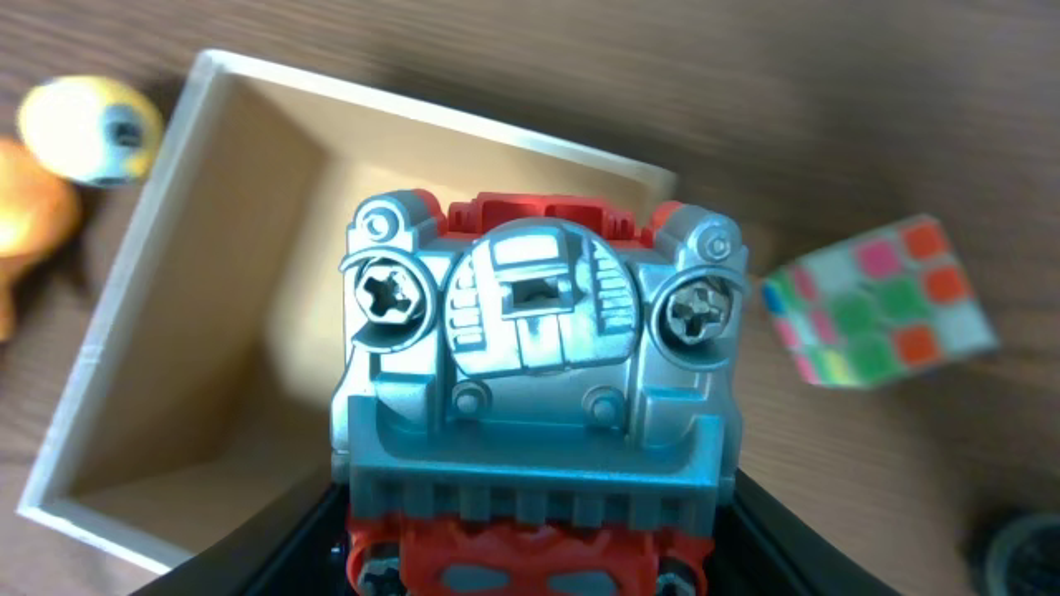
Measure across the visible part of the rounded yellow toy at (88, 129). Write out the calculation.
True size ~ 5.7 cm
Opposite edges: (65, 176), (113, 79)
Apparent size = sqrt((113 - 65)**2 + (176 - 79)**2) = 108 px
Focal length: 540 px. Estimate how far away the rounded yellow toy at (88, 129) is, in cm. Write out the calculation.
Distance = focal length * true size / apparent size = 540 * 5.7 / 108 = 28.5 cm
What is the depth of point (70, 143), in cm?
27.0
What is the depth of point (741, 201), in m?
0.28
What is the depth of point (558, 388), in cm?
7.3
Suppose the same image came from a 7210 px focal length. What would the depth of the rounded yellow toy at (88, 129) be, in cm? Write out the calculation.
Distance = focal length * true size / apparent size = 7210 * 5.7 / 108 = 380.5 cm
